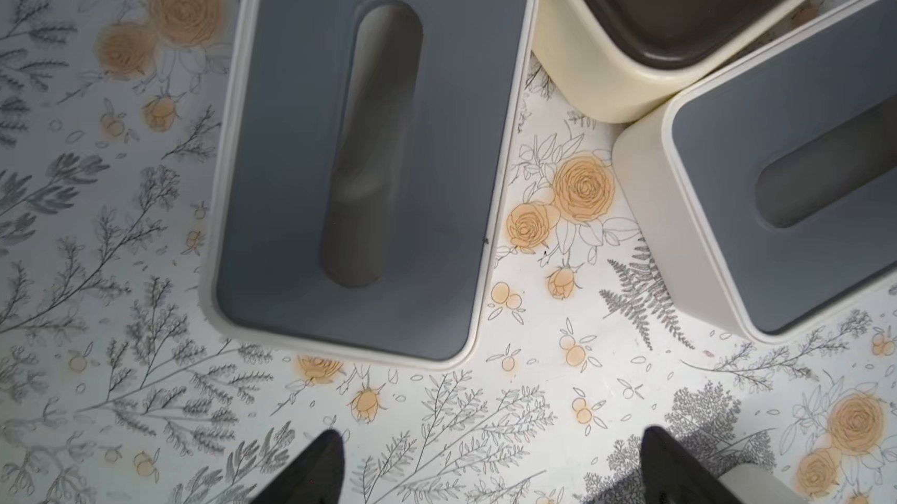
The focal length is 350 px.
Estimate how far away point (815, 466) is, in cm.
23.6
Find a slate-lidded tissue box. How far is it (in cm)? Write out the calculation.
Position in the image: (383, 40)
Endpoints: (224, 118), (504, 165)
Apparent size = √((504 - 224)² + (165 - 118)²) = 284 px
Actual size ≈ 12.2 cm
Depth = focal length × actual size / apparent size = 350 × 12.2 / 284 = 15.0 cm
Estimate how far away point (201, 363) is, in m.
0.211
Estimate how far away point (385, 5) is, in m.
0.154
